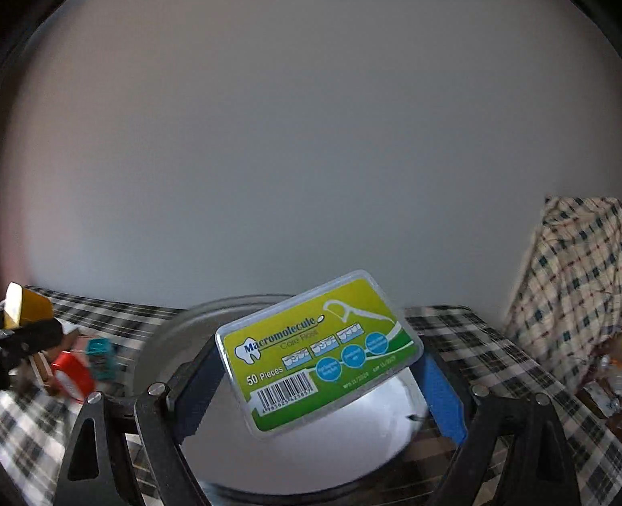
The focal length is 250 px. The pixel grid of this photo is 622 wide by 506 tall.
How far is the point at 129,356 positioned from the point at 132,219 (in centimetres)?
23.3

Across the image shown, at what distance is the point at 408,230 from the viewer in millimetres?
410

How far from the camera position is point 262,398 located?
0.251 feet

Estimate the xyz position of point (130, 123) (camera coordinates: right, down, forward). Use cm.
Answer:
(-31.8, -23.5, 30.6)

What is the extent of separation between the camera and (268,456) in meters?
0.149

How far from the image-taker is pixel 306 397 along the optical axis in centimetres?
7.7

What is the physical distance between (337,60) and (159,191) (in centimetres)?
36.5

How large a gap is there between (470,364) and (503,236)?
33.2cm

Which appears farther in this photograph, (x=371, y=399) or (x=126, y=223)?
(x=126, y=223)

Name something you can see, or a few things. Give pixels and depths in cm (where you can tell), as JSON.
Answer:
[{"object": "round metal tin", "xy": [162, 343]}, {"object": "green dental floss pick box", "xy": [319, 349], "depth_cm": 8.8}]

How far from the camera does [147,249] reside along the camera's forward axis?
36.5cm

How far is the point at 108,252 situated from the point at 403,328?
498 mm

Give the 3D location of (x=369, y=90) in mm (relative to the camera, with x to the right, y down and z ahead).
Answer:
(94, -272, 340)

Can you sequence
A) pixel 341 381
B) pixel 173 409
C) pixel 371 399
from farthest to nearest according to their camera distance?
pixel 371 399
pixel 341 381
pixel 173 409

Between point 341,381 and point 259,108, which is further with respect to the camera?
point 259,108

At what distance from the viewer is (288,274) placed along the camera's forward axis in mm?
405

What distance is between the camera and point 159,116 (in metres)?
0.313

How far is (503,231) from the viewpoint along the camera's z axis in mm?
435
